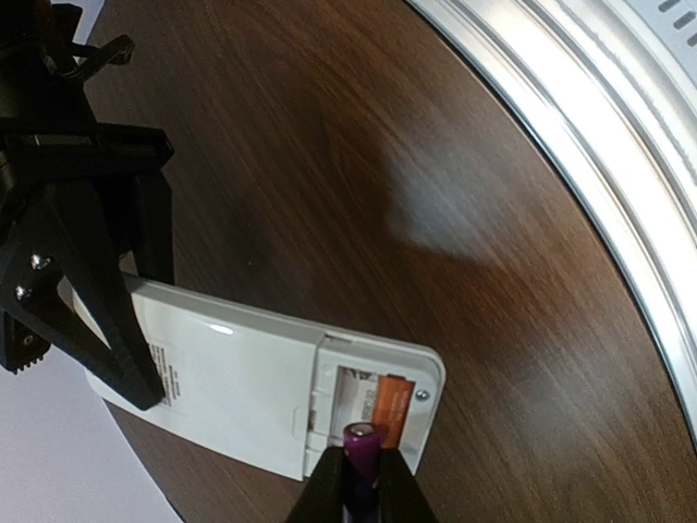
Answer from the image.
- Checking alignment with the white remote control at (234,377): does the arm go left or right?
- Left
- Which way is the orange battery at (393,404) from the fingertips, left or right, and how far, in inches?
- Right by 0.3 in
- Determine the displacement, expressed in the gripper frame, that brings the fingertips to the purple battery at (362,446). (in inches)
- Right by 0.0 in, up by 0.5 in, back by 0.2 in
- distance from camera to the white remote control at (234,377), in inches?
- 4.0 in
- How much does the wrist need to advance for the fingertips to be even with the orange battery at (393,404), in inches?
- 0.4 in
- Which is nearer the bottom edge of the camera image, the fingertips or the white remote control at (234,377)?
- The fingertips
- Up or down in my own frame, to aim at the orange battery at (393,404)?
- Up
